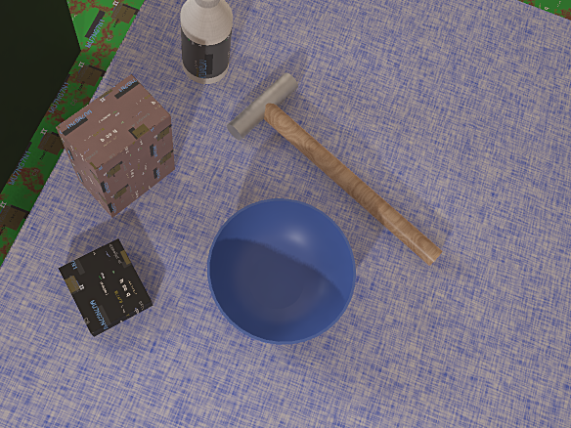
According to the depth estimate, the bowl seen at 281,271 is eighty-four centimetres from the camera.
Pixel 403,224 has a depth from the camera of eighty-six centimetres.
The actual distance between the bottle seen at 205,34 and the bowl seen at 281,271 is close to thirty centimetres.
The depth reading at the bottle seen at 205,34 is eighty-one centimetres.
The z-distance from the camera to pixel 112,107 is seventy-two centimetres.
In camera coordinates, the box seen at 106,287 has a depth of seventy-eight centimetres.
